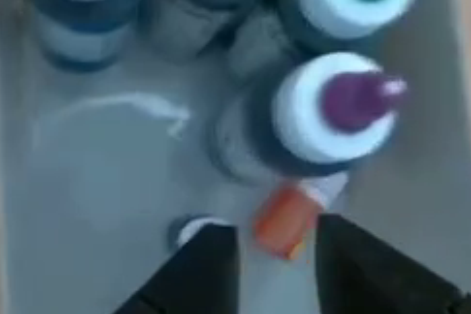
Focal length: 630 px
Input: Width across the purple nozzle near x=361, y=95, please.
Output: 0.7 inches
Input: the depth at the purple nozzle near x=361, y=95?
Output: 5.8 inches
